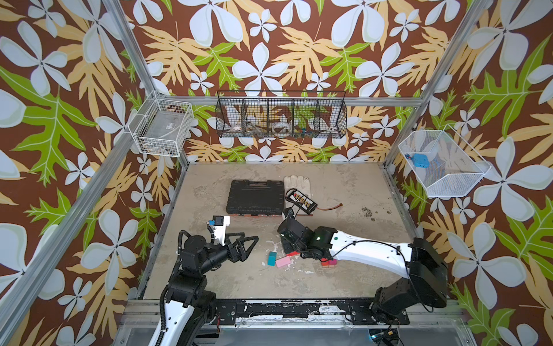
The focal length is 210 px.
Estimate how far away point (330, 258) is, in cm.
56.8
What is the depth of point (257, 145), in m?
1.18
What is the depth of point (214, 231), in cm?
64.8
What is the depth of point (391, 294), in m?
0.58
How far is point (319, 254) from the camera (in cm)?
55.9
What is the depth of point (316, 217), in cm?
101.6
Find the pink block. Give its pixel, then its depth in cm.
(284, 261), 86.7 cm
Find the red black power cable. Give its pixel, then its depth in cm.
(341, 204), 104.6 cm
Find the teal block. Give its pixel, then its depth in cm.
(271, 261), 86.9 cm
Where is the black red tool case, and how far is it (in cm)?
(244, 198), 101.2 cm
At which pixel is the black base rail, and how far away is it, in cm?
(353, 312), 75.6 cm
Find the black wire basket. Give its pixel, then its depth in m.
(269, 113), 0.982 m
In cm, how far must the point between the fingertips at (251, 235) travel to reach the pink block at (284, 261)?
23.9
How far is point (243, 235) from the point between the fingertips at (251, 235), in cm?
4.8
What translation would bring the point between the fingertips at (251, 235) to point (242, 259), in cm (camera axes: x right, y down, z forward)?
-1.4, 4.6, -9.6
